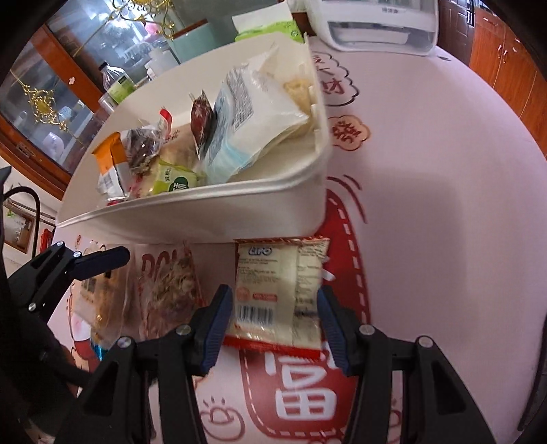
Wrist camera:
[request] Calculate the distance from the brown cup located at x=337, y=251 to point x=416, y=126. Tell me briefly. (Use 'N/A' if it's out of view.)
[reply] N/A
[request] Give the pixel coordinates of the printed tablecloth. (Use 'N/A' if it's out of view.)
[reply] x=444, y=205
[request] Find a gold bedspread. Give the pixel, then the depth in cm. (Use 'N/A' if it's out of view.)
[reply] N/A
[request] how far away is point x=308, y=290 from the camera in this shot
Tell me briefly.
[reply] Approximately 12.7cm.
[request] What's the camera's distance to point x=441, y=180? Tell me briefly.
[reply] That's 14.1cm.
